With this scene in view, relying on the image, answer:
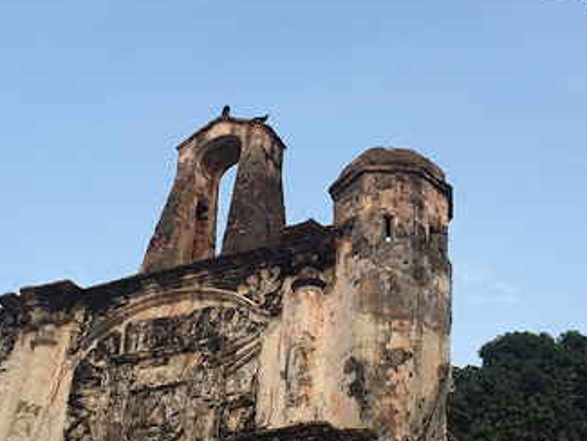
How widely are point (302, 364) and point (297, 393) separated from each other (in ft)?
0.83

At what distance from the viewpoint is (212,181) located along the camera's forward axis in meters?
10.4

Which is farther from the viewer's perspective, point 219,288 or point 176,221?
point 176,221

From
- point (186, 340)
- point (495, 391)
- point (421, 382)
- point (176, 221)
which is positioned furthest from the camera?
point (495, 391)

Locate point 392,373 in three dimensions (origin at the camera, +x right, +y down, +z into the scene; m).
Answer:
(0.72, 1.11, 6.51)

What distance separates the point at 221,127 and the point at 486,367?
13.7 metres

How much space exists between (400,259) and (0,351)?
4.05 meters

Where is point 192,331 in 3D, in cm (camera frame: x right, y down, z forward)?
(-88, 98, 790)

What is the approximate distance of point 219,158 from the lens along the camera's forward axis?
10.5 m

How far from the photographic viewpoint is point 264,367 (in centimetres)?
729

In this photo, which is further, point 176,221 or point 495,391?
point 495,391

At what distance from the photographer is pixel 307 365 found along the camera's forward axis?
6.91 meters

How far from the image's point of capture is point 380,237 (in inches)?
283

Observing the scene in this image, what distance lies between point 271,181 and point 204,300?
2175mm

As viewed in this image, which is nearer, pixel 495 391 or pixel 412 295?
pixel 412 295

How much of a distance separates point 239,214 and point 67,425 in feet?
8.85

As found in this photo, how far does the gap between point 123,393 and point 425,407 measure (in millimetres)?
2830

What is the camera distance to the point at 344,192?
7.76 m

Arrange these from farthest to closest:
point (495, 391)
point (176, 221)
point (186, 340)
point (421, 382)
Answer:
point (495, 391)
point (176, 221)
point (186, 340)
point (421, 382)

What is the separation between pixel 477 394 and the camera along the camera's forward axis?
2080cm

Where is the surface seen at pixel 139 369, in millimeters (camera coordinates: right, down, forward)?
(-1353, 1317, 7966)

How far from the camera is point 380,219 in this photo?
731 cm

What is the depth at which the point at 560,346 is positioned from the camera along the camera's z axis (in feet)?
73.3
